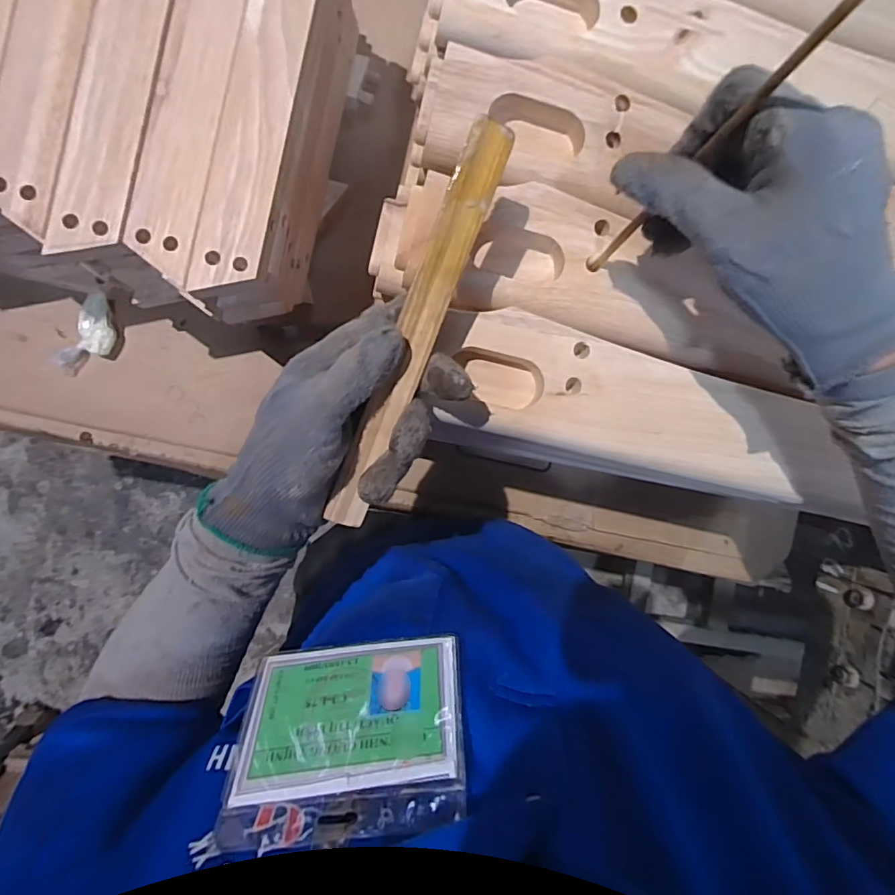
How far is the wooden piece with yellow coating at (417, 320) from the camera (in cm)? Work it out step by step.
Edge pixels: (497, 122), (342, 525)
True size ≈ 22.1 cm
Apparent size = sqrt((497 - 342)^2 + (525 - 122)^2) = 432 px
Focal length ≈ 520 px
Distance = focal length * true size / apparent size = 520 * 22.1 / 432 = 26.6 cm
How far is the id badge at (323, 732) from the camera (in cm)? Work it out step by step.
Edge pixels: (228, 770), (465, 772)
True size ≈ 10.5 cm
Apparent size = sqrt((465 - 228)^2 + (772 - 770)^2) = 237 px
Distance = focal length * true size / apparent size = 520 * 10.5 / 237 = 23.0 cm
